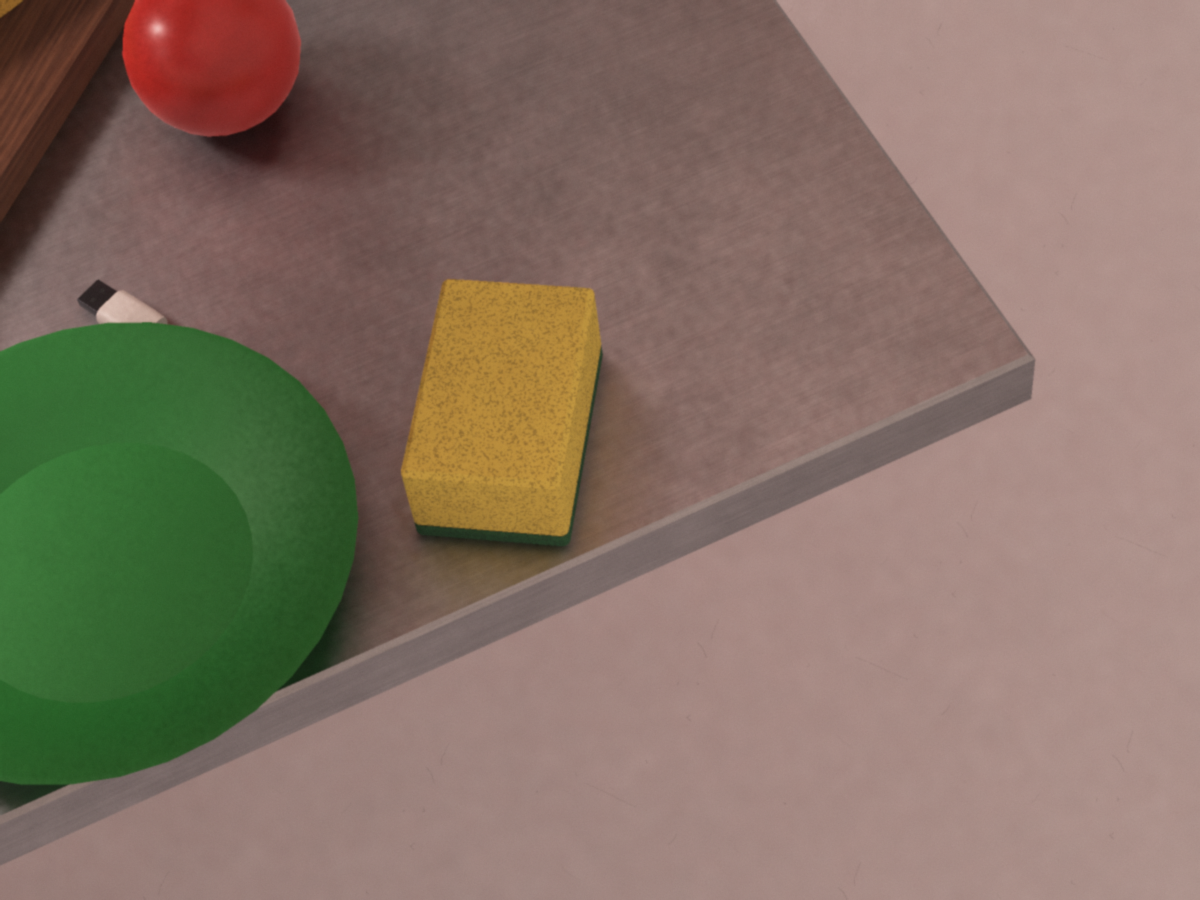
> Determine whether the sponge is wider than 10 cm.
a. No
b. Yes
a. No
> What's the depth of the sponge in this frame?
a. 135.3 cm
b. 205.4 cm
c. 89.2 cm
c. 89.2 cm
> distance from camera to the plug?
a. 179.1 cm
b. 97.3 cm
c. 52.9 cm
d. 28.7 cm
b. 97.3 cm
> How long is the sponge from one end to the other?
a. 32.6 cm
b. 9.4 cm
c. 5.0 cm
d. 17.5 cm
b. 9.4 cm
